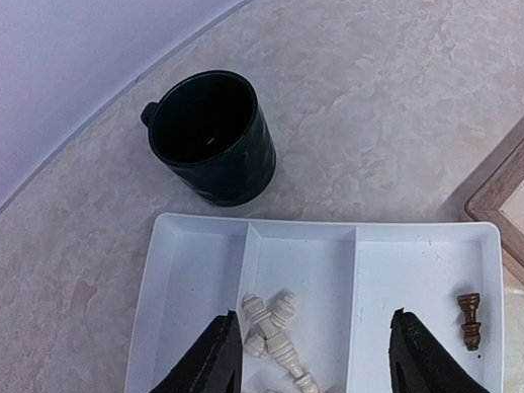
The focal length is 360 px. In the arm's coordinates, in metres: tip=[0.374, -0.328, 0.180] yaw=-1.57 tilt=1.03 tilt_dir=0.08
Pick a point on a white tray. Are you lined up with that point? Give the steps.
White tray: pixel (352, 273)
Going straight down, the gripper lands at: (346, 346)
Error right in the image ≈ 0.007 m
Error up in the image ≈ 0.056 m
Image right, in the arm's axes = (cos(yaw), sin(yaw)) = (cos(-1.57), sin(-1.57)) = (0.001, -1.000)
Image up, in the arm's axes = (-sin(yaw), cos(yaw)) = (1.000, 0.001)
Move = error right × image right + error up × image up = 0.007 × (0.001, -1.000) + 0.056 × (1.000, 0.001) = (0.056, -0.007) m
Target = tip + move = (0.374, -0.328) + (0.056, -0.007) = (0.430, -0.335) m
Distance to move = √(0.056² + (-0.007)²) = 0.056 m
Lined up (within 0.02 m)? 0.056 ≥ 0.02, so no
